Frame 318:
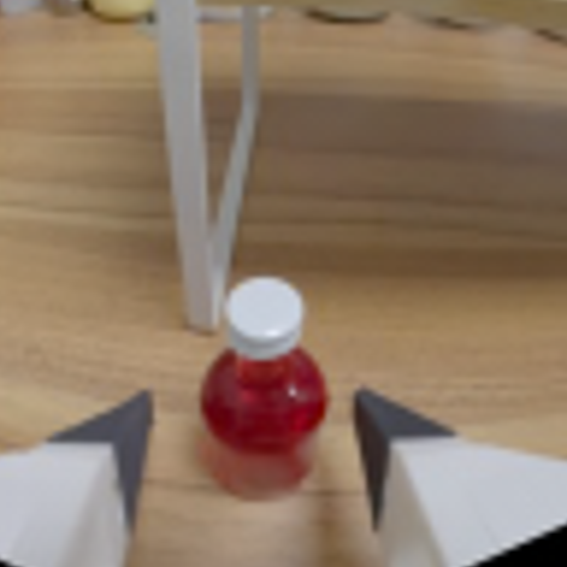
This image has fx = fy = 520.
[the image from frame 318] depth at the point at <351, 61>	43.0 cm
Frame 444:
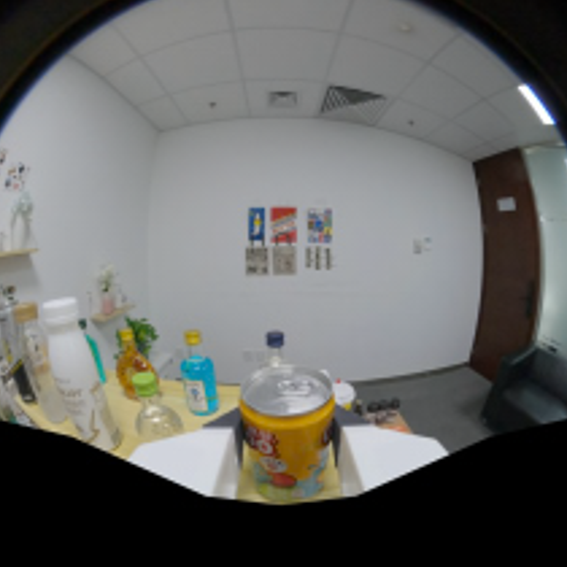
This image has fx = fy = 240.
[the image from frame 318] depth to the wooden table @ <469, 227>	28.6 cm
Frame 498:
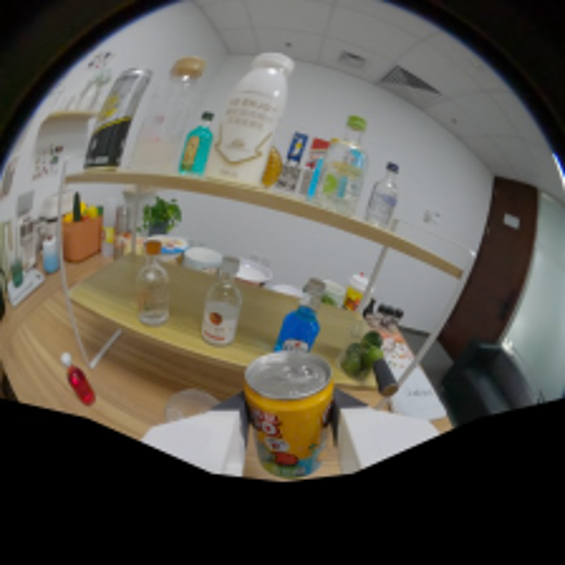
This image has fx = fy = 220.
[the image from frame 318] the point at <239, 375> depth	13.7 cm
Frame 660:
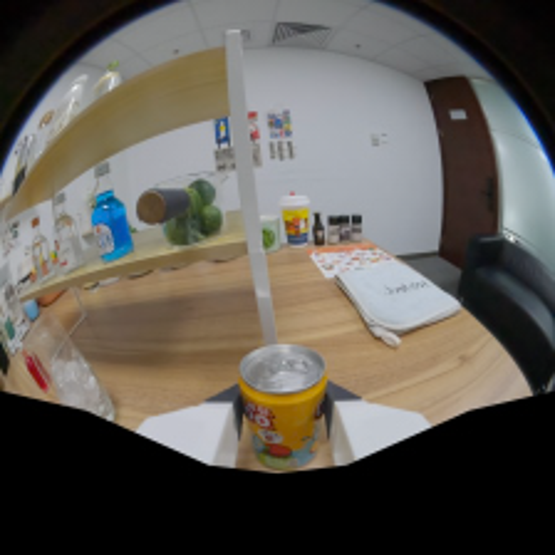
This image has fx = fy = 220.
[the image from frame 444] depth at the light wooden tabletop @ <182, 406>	23.9 cm
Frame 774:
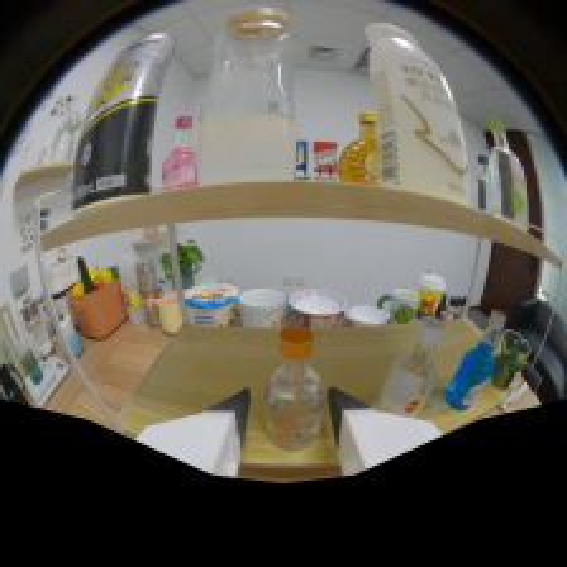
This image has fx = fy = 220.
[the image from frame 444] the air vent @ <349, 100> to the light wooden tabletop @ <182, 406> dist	214.9 cm
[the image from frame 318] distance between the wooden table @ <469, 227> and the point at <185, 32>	21.2 cm
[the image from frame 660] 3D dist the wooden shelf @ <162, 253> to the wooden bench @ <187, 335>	19.6 cm
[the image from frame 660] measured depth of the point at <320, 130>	163.0 cm
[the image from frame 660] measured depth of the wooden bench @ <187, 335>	30.7 cm
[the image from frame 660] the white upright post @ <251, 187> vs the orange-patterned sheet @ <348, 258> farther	the orange-patterned sheet
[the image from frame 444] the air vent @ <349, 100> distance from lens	143.3 cm
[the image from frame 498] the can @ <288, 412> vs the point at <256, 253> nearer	the can @ <288, 412>
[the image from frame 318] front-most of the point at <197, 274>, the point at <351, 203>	the point at <197, 274>
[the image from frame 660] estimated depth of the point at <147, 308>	39.3 cm
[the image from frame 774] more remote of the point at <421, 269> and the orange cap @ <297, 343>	the point at <421, 269>
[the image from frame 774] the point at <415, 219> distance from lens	6.1 cm
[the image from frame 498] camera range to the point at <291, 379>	10.3 cm
